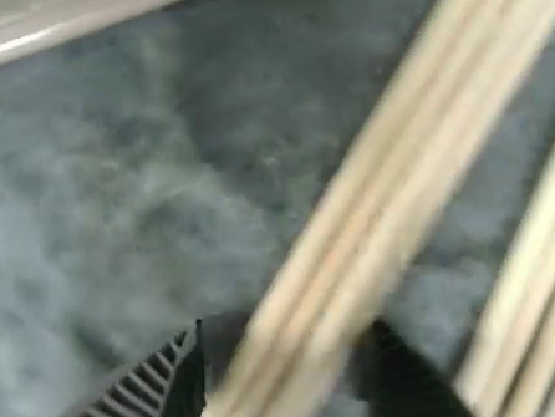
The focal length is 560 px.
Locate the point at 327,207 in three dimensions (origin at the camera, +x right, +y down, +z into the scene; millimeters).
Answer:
(11, 0, 127)

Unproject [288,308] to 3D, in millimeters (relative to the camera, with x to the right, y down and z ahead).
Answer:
(2, 23, 131)

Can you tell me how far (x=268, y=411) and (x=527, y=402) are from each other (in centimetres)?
6.0

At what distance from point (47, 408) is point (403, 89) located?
0.370ft

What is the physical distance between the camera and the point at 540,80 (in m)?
0.12

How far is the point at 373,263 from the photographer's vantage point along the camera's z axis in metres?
0.13

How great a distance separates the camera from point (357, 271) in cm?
13.0

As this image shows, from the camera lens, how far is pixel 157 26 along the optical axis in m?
0.12

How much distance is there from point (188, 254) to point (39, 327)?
40mm

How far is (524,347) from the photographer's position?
0.13 meters

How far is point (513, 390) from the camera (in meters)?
0.13

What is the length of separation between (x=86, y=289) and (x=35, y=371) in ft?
0.08

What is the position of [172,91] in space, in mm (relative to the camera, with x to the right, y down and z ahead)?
(-23, -25, 121)

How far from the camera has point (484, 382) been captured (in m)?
0.13

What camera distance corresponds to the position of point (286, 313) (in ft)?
0.43

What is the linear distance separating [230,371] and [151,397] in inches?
1.65

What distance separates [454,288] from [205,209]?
0.06m

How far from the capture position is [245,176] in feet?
0.42
